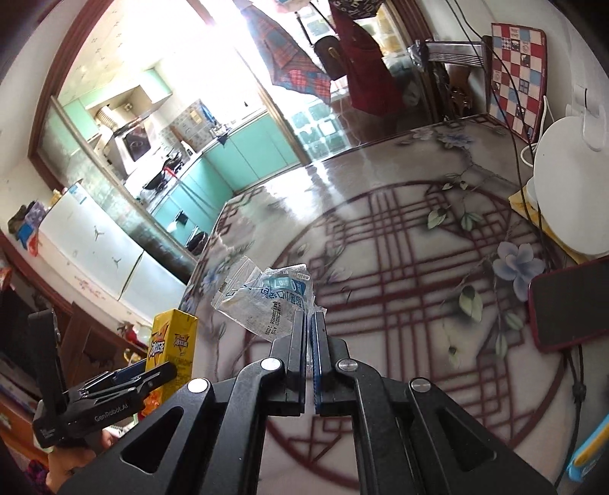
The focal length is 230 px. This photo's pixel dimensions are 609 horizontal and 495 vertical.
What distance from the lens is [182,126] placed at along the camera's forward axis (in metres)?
2.629

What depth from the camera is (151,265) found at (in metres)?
1.592

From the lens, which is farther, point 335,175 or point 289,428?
point 335,175

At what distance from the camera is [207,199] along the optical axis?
7.859 feet

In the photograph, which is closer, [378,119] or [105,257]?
[378,119]

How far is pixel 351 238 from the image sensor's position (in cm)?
34.6

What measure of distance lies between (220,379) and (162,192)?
7.440 feet

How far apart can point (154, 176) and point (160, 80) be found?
1.442 meters

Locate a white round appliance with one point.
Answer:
(563, 182)

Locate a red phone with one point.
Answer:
(567, 305)

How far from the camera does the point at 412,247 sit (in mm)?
282

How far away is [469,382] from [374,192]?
328mm

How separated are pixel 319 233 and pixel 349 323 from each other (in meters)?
0.175

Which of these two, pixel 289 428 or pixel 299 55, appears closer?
pixel 289 428

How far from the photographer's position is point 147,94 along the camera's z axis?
6.105 ft

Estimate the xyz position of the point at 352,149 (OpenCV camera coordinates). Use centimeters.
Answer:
(11.6, -26.6, 53.3)

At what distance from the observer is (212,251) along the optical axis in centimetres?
53.9

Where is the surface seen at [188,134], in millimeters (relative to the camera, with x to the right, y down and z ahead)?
(-1671, -1748, 2719)

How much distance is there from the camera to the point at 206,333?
36.9 centimetres
